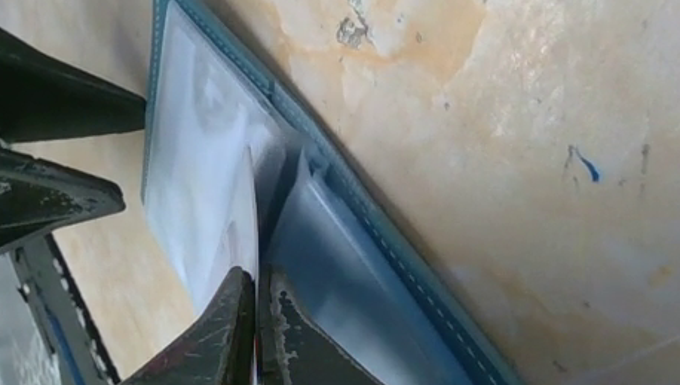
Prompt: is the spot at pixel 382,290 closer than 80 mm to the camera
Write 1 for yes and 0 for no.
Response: 0

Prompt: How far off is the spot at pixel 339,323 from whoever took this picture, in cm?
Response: 14.9 cm

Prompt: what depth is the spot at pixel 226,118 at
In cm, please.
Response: 17.1 cm

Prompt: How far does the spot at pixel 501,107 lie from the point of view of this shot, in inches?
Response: 4.4 in

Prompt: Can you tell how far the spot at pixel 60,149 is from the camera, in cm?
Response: 34.9 cm

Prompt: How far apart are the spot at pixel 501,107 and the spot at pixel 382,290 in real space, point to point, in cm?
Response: 4.6 cm

